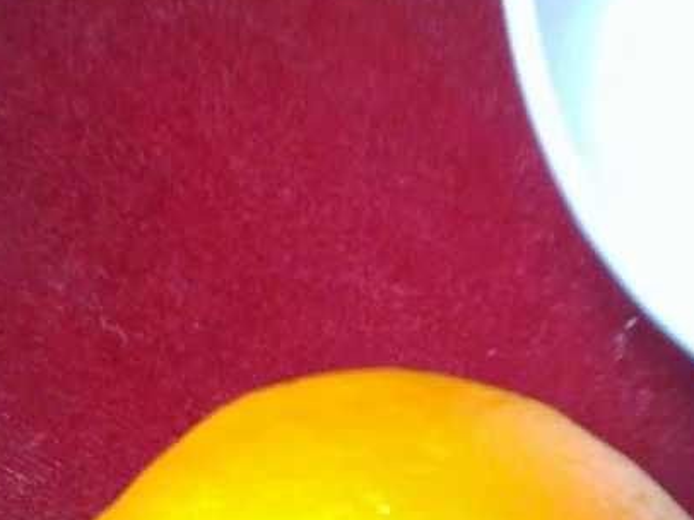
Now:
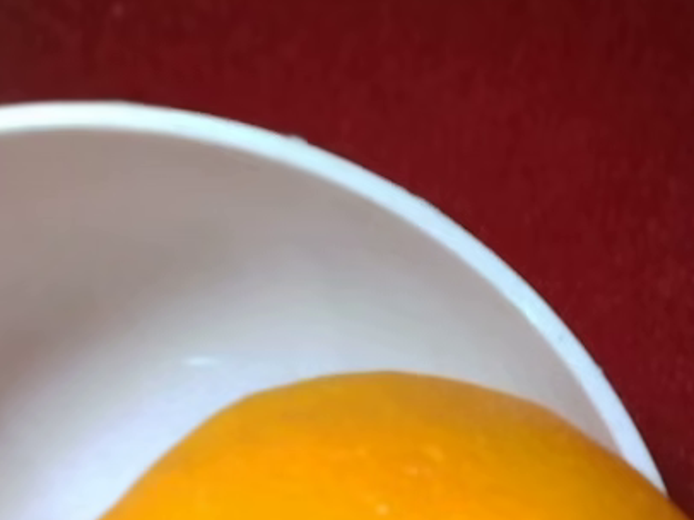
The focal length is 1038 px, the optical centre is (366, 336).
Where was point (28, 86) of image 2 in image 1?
out of view
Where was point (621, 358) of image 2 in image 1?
out of view
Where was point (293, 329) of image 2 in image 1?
out of view
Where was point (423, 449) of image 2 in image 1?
moved
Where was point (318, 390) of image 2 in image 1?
moved
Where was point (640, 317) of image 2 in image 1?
out of view
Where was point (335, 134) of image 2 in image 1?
out of view
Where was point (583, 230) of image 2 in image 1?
out of view
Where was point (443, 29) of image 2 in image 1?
out of view
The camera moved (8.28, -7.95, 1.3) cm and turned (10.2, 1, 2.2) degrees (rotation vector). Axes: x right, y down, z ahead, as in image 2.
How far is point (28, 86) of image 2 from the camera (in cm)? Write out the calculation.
In image 1: out of view, so can't triangulate
Depth by eye ≈ 19.6 cm
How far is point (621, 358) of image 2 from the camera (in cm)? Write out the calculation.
In image 1: out of view, so can't triangulate
Depth by eye ≈ 20.3 cm
